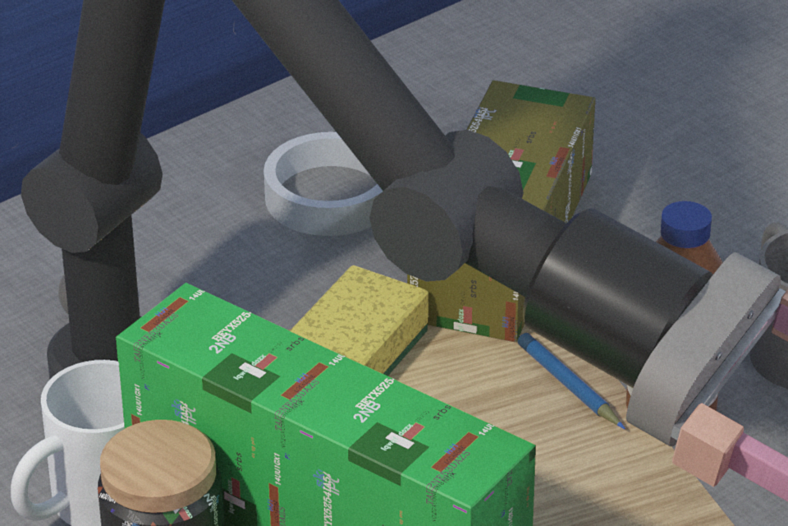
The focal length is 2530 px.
From where this photo was taken, how far away is the point at (387,329), in cm? Number only. 161
The sponge at (368,319) and the jar at (160,477): which is further from the camera? sponge
Determine whether the point at (364,164) is positioned farther from the camera than the point at (585,177). Return a boolean. False
In this picture, how far from the camera is the pen at (568,378), in cm? Number only. 161
Which object, the point at (309,143) or the point at (553,336), has more distance to the camera? point at (309,143)
Say how far the jar at (160,477) is from the point at (552,354). I need it in cm. Number only. 37
